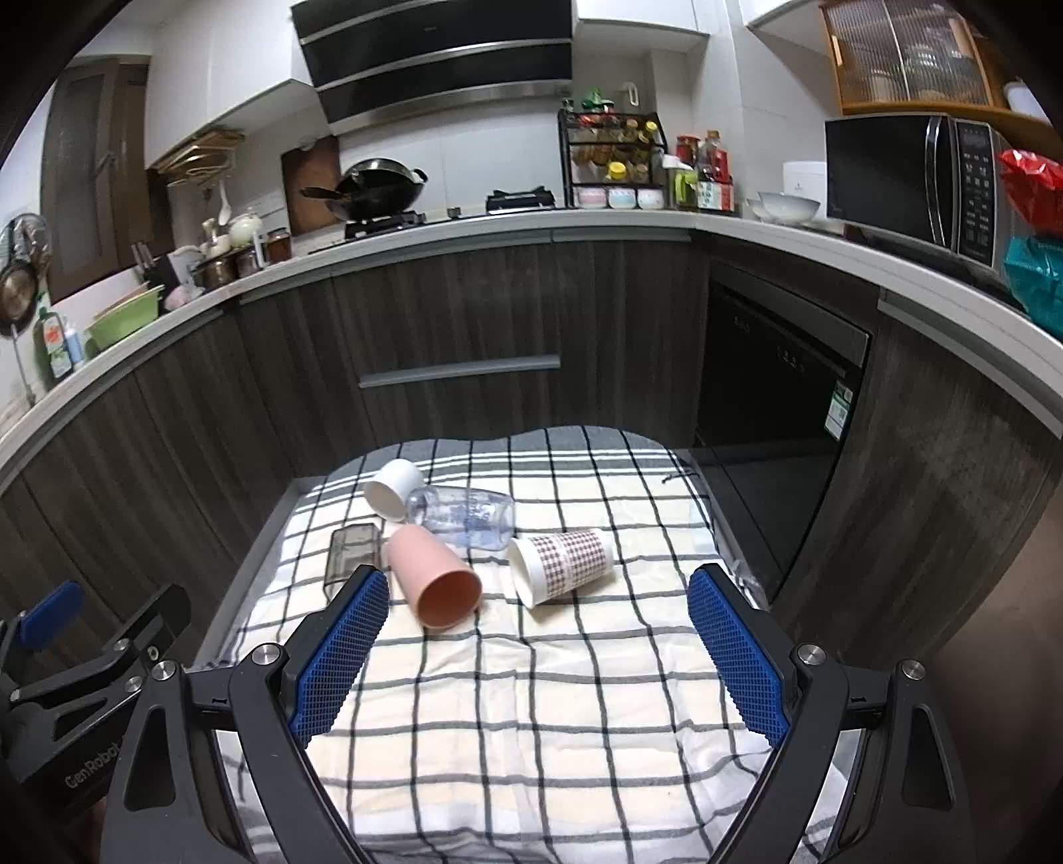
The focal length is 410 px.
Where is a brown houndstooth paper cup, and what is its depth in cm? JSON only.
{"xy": [548, 565], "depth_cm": 38.0}
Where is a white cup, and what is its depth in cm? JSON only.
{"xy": [392, 484], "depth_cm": 50.0}
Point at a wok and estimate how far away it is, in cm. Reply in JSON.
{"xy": [374, 187], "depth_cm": 94.1}
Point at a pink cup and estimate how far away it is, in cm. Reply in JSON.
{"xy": [440, 595], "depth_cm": 40.4}
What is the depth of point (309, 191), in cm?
79.5
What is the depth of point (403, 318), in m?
1.025
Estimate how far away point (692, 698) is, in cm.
29.8
